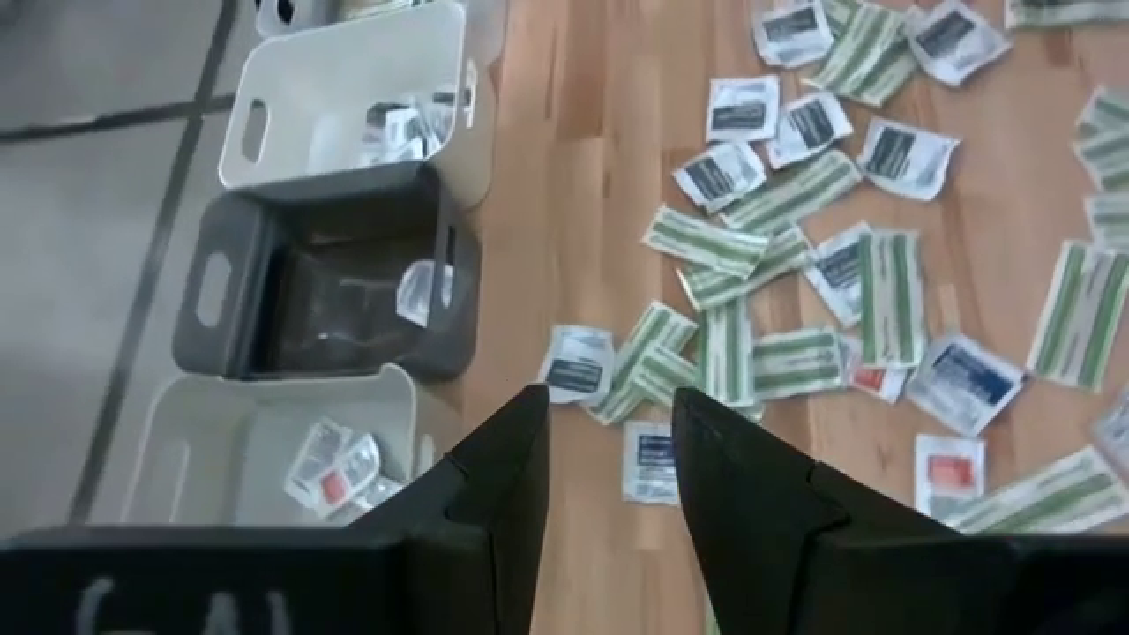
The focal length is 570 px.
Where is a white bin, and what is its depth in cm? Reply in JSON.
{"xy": [230, 425], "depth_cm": 42.0}
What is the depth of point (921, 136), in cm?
37.0
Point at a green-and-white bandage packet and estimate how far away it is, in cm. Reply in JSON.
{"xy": [895, 336], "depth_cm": 33.7}
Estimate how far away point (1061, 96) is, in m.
0.36
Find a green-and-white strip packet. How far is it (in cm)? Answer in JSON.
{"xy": [1080, 318], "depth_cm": 31.5}
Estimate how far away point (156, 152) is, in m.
1.90
